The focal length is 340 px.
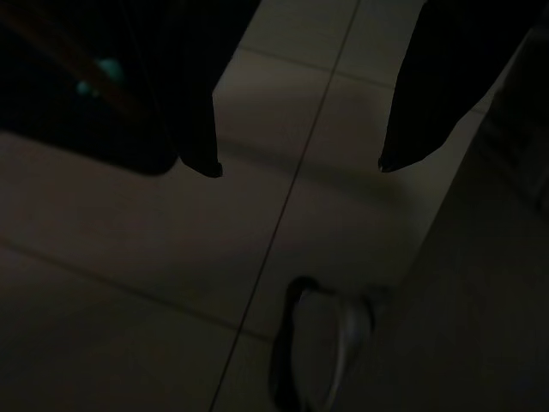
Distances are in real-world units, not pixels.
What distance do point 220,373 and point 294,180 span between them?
0.356 metres

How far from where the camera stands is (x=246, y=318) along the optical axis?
1.824 ft

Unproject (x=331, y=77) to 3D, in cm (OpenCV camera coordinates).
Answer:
(12.7, -30.0, 75.8)

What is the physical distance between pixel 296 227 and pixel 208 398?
0.311 m

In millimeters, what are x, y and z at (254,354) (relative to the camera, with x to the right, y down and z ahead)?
(-32, 222, 528)

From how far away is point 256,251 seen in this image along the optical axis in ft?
1.974

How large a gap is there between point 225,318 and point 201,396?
0.387ft

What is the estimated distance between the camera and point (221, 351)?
53.5cm

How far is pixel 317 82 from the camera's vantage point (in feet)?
2.476

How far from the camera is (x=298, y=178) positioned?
2.136 ft

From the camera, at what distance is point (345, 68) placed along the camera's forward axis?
76.4cm

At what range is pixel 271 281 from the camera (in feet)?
1.912

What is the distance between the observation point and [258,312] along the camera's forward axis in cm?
56.0

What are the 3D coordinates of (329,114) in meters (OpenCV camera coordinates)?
(0.117, -0.206, 0.721)

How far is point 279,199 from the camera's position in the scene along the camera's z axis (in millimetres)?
638
